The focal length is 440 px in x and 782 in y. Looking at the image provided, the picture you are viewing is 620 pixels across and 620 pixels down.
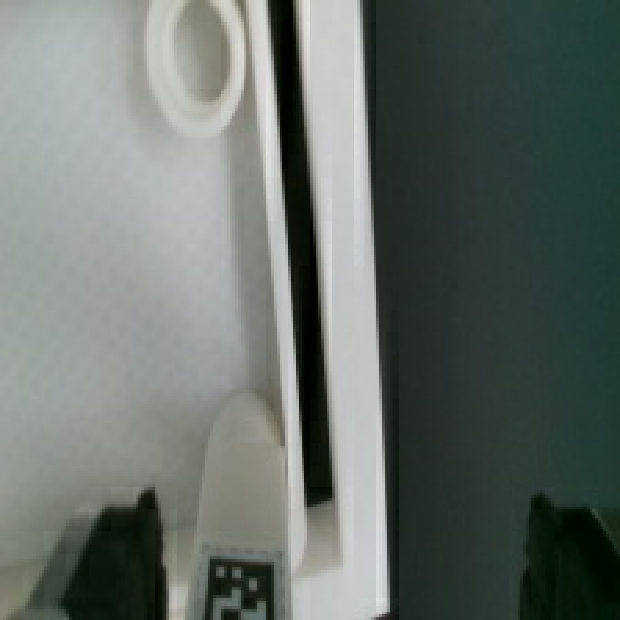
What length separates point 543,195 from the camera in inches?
8.23

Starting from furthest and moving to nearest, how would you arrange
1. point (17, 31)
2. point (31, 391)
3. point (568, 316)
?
1. point (568, 316)
2. point (31, 391)
3. point (17, 31)

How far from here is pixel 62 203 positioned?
17.9cm

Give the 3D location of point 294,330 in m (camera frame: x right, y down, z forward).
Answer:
(-0.009, 0.007, 0.199)

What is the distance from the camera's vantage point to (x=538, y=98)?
0.201 metres

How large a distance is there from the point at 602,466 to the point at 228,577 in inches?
8.46

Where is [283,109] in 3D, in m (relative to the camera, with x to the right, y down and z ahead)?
(-0.013, -0.046, 0.182)

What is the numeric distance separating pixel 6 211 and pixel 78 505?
8.0 cm

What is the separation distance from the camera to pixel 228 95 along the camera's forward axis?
0.158m

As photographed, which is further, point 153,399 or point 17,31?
point 153,399

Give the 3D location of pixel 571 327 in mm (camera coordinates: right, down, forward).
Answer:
(131, 7, 224)

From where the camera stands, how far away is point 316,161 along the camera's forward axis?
0.538ft

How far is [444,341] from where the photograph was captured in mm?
216

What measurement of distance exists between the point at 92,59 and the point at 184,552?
0.125 metres

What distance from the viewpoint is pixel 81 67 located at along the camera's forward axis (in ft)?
0.562

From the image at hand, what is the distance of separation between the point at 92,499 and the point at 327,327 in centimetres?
12.1

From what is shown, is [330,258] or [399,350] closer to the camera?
[330,258]

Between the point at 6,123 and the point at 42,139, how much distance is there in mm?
14

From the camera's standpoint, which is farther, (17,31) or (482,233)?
(482,233)

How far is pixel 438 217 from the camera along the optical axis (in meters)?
0.204

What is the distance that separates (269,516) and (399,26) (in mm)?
125

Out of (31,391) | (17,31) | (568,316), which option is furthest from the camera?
(568,316)

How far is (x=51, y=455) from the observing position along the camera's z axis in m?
0.198
